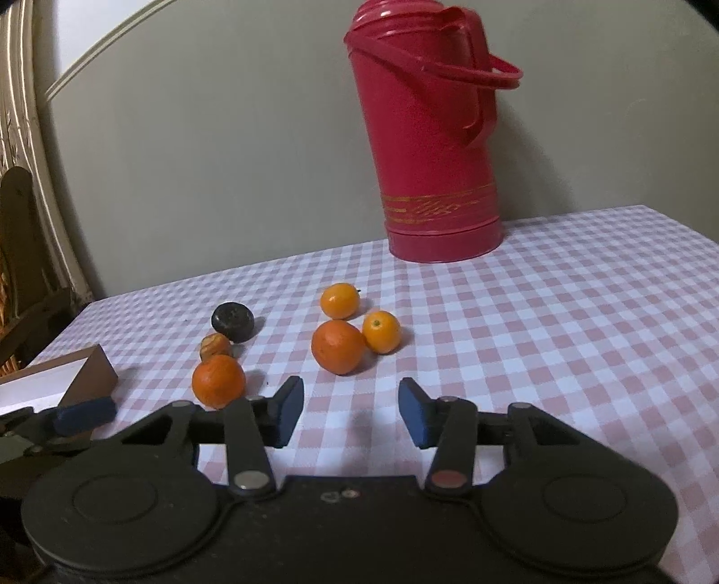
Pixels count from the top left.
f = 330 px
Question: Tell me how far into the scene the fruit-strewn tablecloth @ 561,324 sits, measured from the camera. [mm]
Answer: ~219 mm

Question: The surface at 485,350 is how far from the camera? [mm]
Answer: ~219 mm

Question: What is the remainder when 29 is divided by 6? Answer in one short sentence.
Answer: The remainder is 5.

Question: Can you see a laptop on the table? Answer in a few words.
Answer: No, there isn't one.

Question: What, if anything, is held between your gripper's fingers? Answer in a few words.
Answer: Nothing, it's empty.

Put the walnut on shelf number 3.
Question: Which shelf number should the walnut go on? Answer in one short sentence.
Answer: The walnut should go on shelf number 3.

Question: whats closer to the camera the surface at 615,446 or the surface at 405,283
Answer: The surface at 615,446

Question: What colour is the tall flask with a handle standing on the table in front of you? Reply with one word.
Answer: Red

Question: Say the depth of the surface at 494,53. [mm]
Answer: ~349 mm

